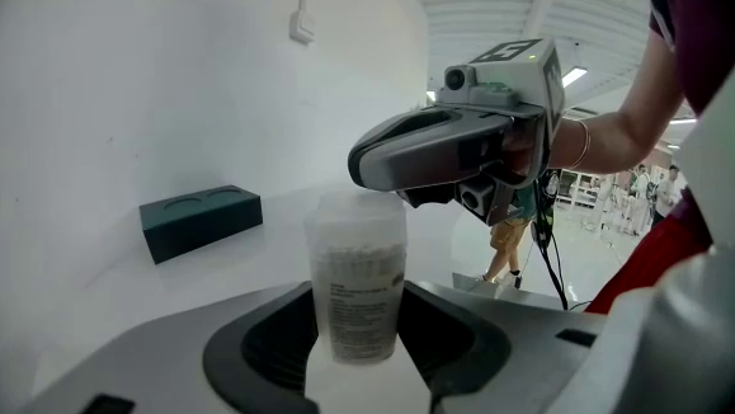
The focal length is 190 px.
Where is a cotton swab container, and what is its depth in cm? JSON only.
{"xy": [359, 285], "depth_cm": 7.4}
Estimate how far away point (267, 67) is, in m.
0.483
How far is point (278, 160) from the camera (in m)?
0.598
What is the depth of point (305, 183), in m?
0.722
